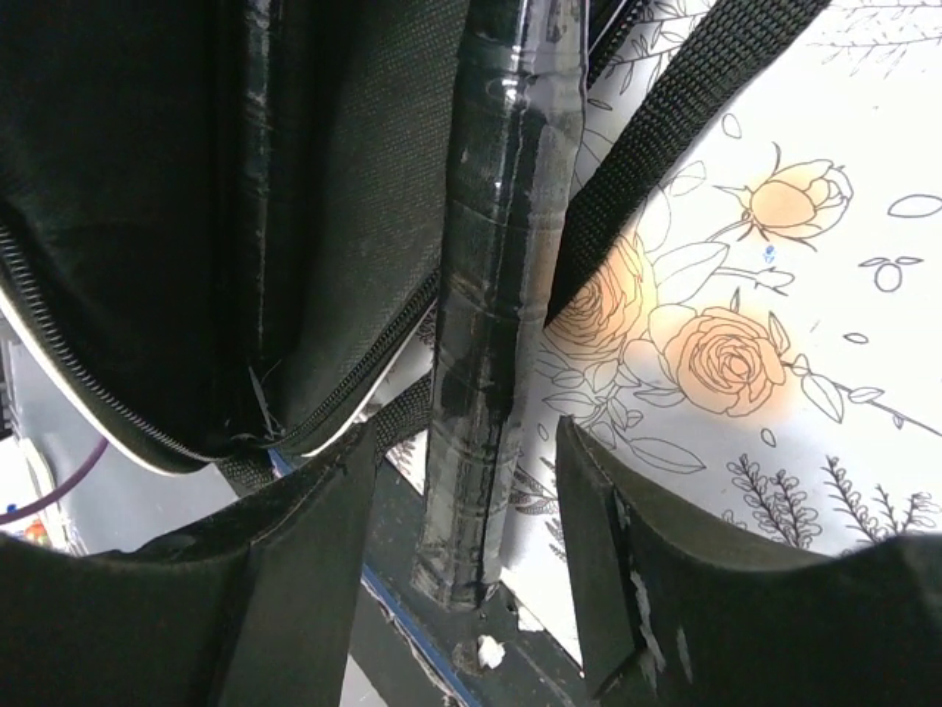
Work out how far the gripper fingertips are from the black tube @ column 518, row 114.
[1] 17 mm
[2] 167 mm
[3] 37 mm
[4] 78 mm
[4]

